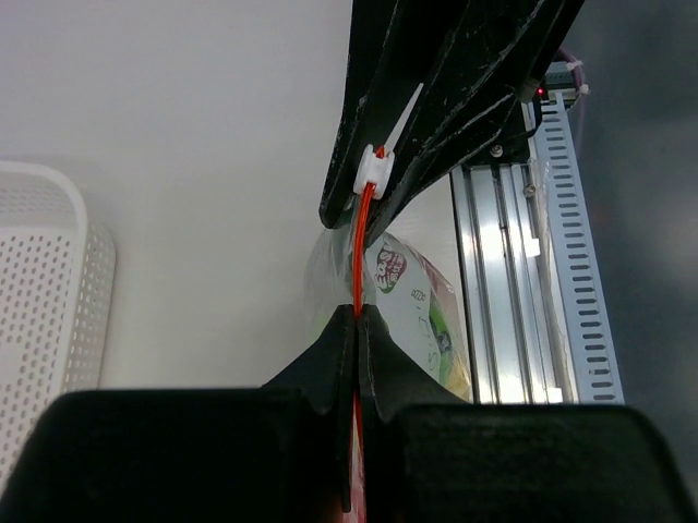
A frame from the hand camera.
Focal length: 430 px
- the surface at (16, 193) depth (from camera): 418mm
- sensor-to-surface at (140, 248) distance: 448mm
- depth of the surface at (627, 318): 399mm
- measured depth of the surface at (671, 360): 387mm
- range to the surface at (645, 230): 420mm
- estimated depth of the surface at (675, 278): 406mm
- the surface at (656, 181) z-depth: 432mm
